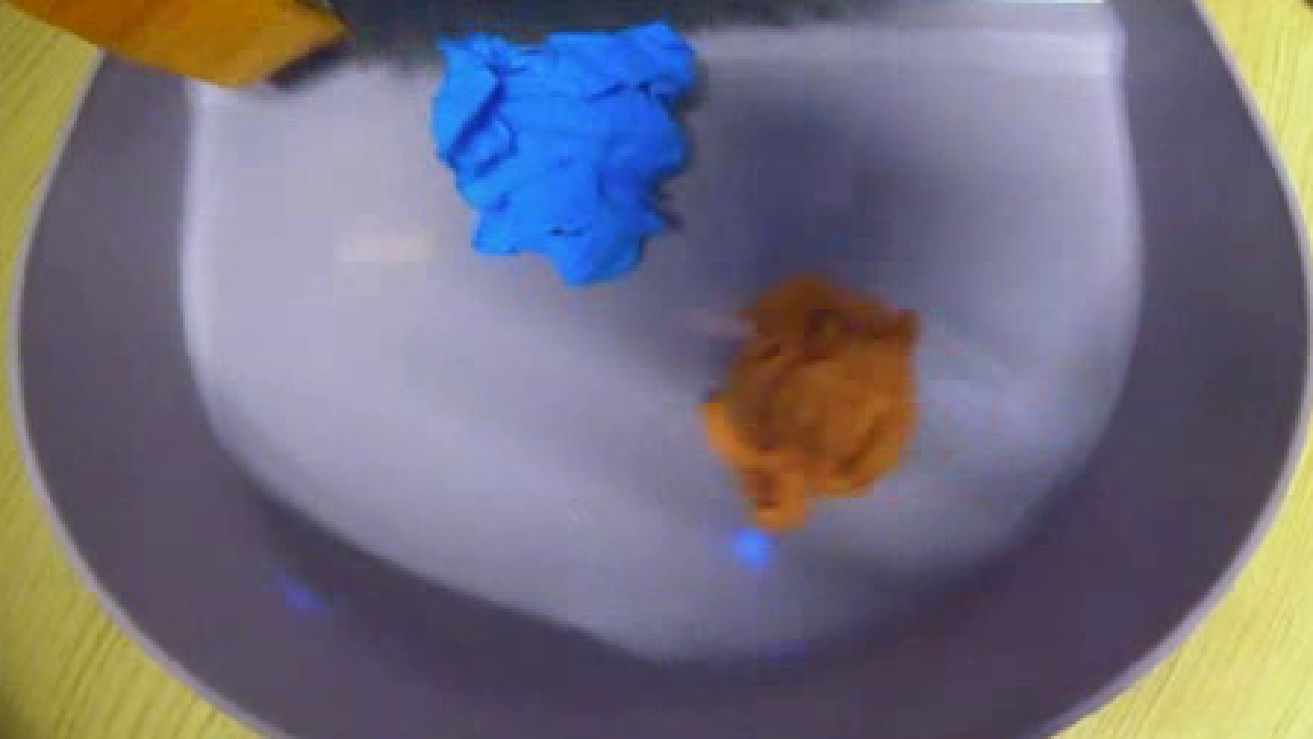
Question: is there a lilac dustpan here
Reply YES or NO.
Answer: YES

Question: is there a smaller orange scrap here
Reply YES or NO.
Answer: YES

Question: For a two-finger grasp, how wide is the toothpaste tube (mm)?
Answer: I can't see the toothpaste tube here.

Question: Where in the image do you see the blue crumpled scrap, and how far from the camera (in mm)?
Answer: column 566, row 145, 163 mm

